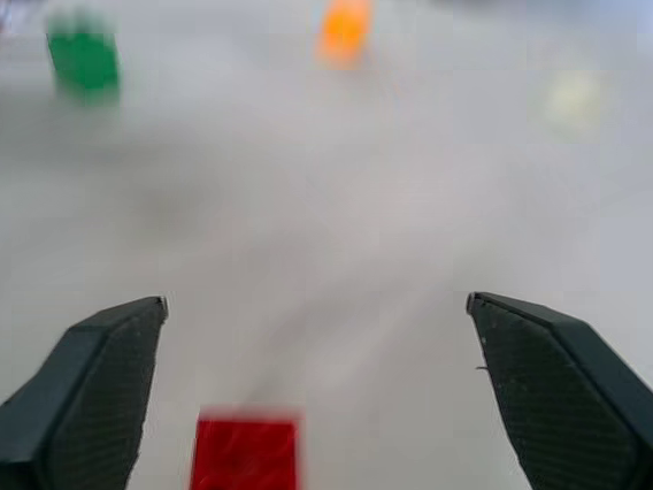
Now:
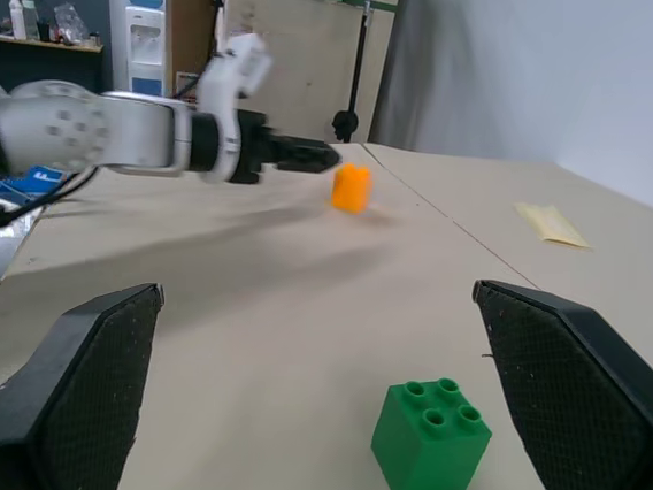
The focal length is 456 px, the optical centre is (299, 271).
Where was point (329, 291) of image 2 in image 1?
[273, 140]
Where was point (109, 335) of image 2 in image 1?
on the gripper
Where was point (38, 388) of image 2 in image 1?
on the gripper
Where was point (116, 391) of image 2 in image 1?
on the gripper
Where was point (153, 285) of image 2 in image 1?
on the gripper
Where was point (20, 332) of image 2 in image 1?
out of view
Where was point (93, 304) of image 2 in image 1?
on the gripper
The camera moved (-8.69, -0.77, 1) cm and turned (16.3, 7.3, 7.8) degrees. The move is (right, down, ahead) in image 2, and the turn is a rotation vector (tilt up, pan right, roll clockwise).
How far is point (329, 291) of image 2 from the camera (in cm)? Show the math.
In image 1: (273, 140)
Lens distortion: small
Without the rotation = (273, 140) rotated by (-16.3, -7.3, -7.8) degrees = (207, 280)
Shift in x = 207 - 329 = -122 px
Pixels from centre = 207 - 299 = -92 px
Depth = (focal length · move right - pixels from centre · move ahead) / shift = (456 · (-8.69) - (-92) · 1) / (-122) = (-3962.64 - (-92)) / (-122) = -3870.64 / (-122) = 31.7 cm
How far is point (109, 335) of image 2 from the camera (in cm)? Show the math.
In image 1: it moves with the camera, so can't triangulate
Depth ≈ 7.4 cm
